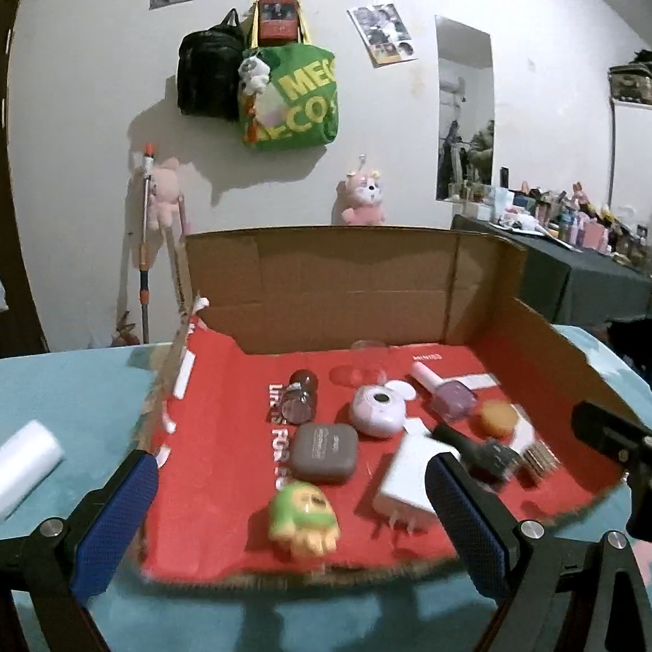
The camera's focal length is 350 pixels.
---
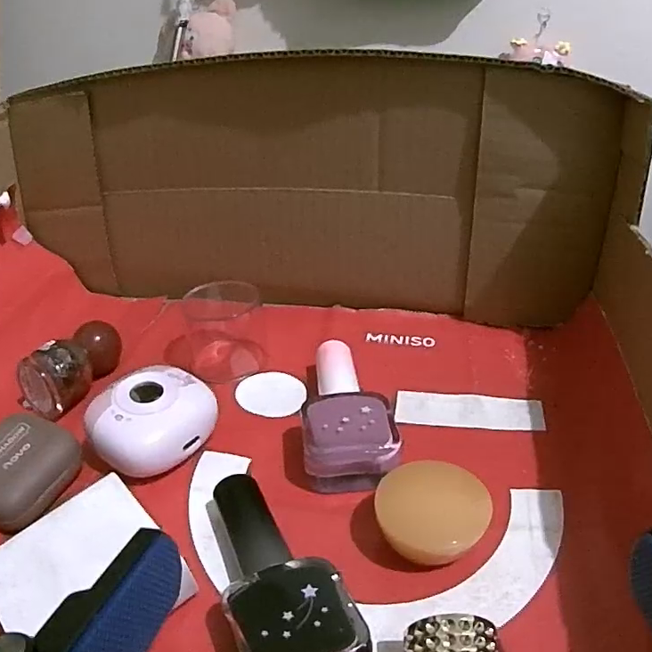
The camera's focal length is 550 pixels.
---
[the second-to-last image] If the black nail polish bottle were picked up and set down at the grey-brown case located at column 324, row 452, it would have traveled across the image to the left.
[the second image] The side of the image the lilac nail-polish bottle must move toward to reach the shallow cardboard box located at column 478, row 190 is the right.
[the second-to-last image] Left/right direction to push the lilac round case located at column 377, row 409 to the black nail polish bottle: right.
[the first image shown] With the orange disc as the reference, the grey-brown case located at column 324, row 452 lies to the left in the picture.
